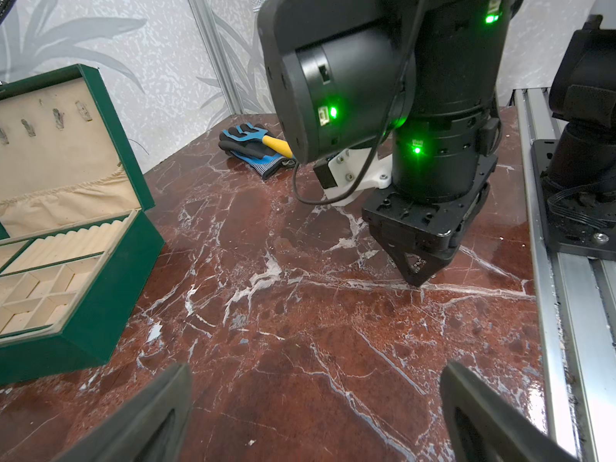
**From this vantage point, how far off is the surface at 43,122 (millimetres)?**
About 345 mm.

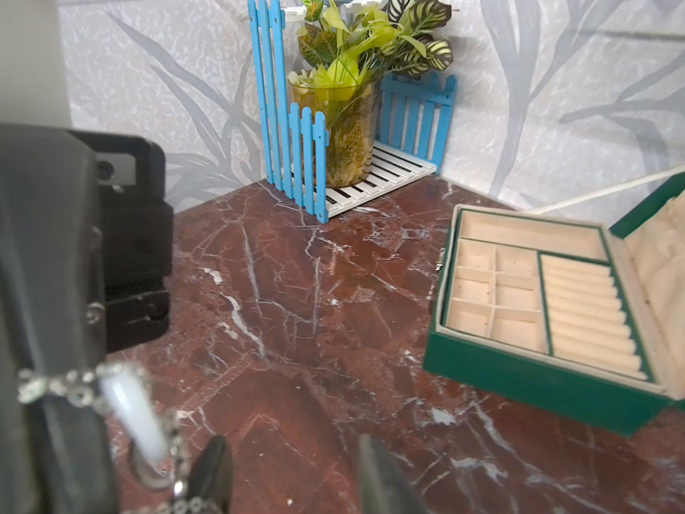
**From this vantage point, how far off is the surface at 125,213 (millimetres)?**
About 102 mm.

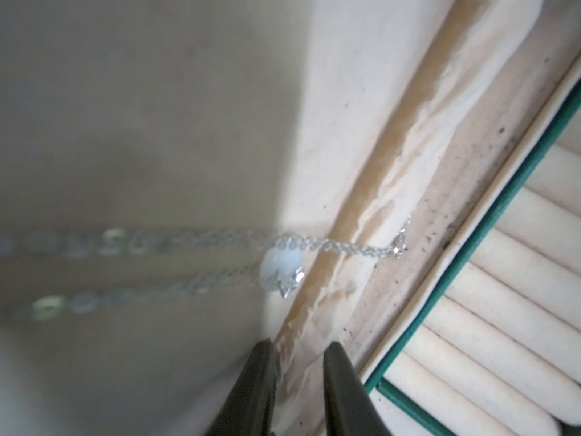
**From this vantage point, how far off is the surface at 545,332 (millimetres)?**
About 91 mm.

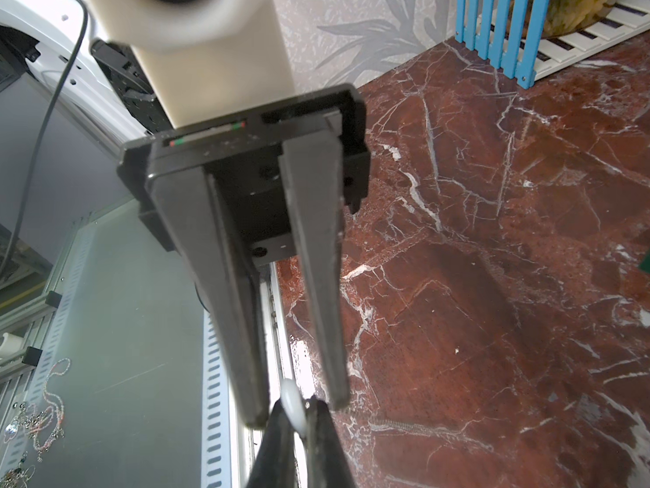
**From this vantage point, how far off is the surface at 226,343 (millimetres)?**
About 85 mm.

